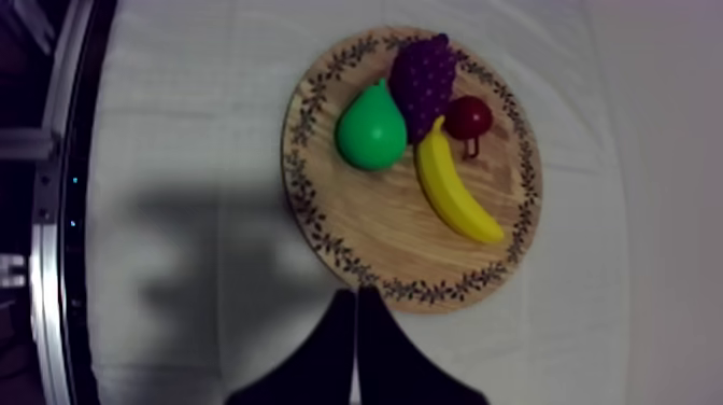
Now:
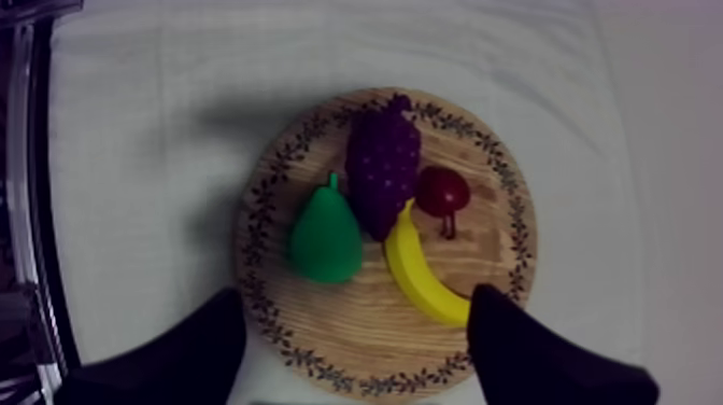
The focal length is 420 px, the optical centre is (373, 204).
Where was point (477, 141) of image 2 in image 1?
[495, 89]
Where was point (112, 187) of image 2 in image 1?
[173, 55]
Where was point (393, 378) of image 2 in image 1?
[414, 285]
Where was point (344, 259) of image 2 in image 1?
[391, 140]
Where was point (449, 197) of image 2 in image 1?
[476, 117]
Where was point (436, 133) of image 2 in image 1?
[463, 73]
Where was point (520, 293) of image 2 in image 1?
[528, 226]
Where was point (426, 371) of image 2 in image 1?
[445, 283]
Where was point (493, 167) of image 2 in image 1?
[507, 113]
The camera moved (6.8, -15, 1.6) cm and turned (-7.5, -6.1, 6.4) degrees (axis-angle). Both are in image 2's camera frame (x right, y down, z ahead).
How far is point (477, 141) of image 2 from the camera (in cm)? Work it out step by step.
Match in image 1: (495, 89)
Lens distortion: too large to triangulate
Estimated depth ≈ 41.5 cm
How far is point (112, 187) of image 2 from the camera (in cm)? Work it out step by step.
Match in image 1: (173, 55)
Lens distortion: too large to triangulate
Estimated depth ≈ 32.6 cm
